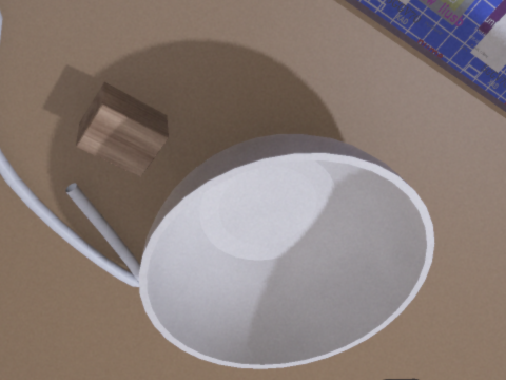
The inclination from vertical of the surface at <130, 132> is 90°.
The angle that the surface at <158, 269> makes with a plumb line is 21°.
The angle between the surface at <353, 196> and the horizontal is 42°.
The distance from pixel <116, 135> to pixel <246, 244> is 9 centimeters.
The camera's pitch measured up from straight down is 38°.
